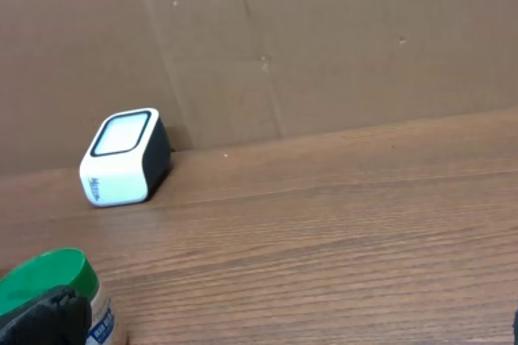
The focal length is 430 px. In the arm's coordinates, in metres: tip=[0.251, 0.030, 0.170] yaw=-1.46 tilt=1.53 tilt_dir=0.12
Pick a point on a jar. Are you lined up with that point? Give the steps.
Jar: pixel (61, 267)
Going straight down, the gripper lands: below the picture
Error right in the picture ≈ -0.206 m
Error up in the picture ≈ 0.170 m
Picture right, in the arm's axes = (cos(yaw), sin(yaw)) = (cos(-1.46), sin(-1.46)) = (0.111, -0.994)
Picture up, in the arm's axes = (-sin(yaw), cos(yaw)) = (0.994, 0.111)
Move = error right · picture right + error up · picture up = -0.206 · (0.111, -0.994) + 0.170 · (0.994, 0.111) = (0.146, 0.224) m
Goal = tip + move = (0.251, 0.030) + (0.146, 0.224) = (0.397, 0.254) m
Distance to move = √(0.146² + 0.224²) = 0.267 m
Lined up (within 0.02 m)? 0.267 ≥ 0.02, so no
